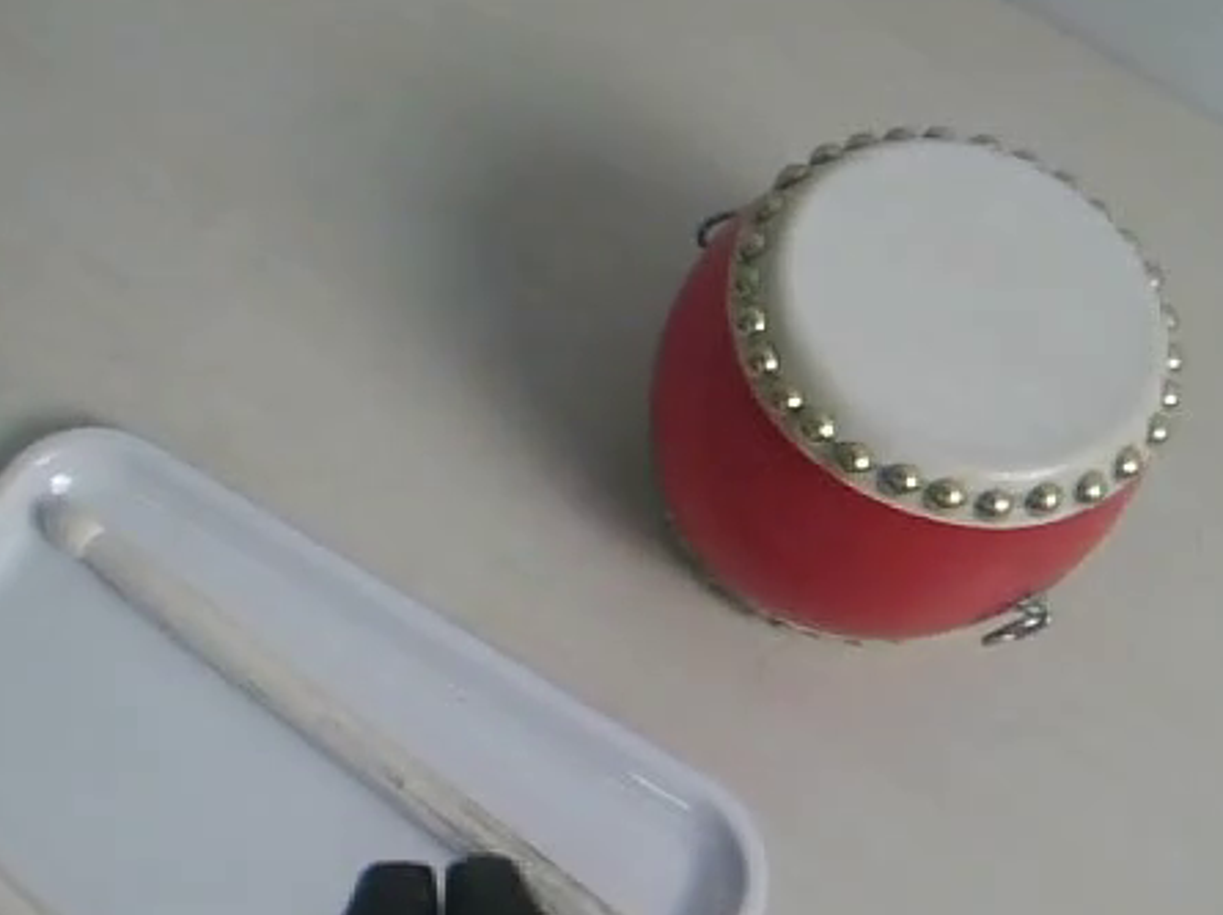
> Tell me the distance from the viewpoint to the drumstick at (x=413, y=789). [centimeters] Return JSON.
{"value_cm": 41}
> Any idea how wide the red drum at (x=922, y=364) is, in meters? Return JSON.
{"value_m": 0.13}
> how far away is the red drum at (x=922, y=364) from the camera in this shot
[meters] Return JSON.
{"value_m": 0.35}
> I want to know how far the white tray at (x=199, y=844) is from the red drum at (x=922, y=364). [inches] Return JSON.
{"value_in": 9}
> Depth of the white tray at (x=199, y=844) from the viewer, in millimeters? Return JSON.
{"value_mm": 395}
